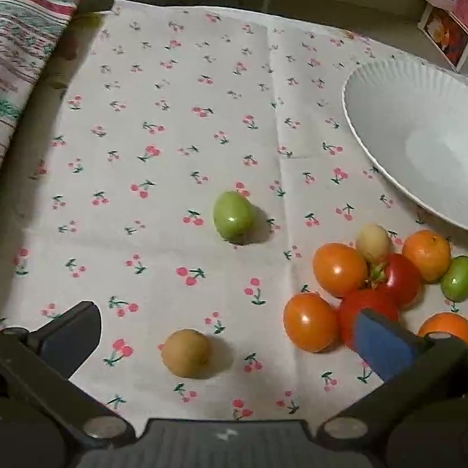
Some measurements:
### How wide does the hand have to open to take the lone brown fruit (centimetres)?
2.8

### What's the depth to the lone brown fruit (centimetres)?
20.5

